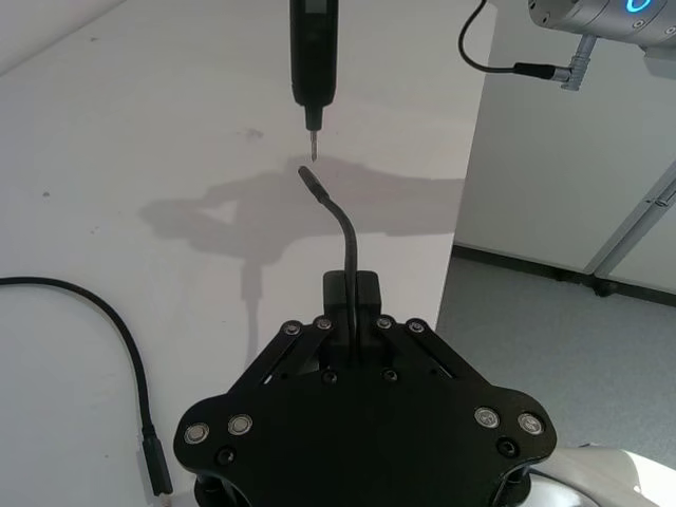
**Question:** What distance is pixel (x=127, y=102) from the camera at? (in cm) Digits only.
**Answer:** 48.8

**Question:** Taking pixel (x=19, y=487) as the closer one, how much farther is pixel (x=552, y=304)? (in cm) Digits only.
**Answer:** 117.8

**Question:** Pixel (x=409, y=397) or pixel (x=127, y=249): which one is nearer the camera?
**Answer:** pixel (x=409, y=397)

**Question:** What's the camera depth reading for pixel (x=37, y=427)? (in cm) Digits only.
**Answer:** 23.0

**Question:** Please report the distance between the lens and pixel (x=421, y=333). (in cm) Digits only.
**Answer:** 14.9

